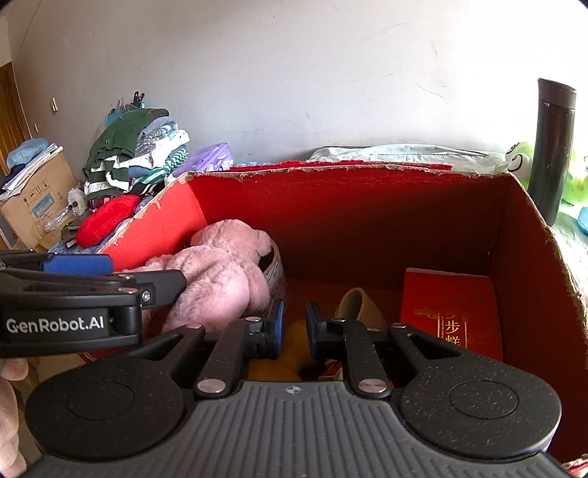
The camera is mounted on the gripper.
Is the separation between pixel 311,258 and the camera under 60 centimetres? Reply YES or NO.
YES
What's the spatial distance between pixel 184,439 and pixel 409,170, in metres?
0.199 metres
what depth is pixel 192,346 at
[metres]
0.076 metres
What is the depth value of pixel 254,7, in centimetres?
46.0 centimetres
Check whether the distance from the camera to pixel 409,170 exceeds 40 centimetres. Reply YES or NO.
NO
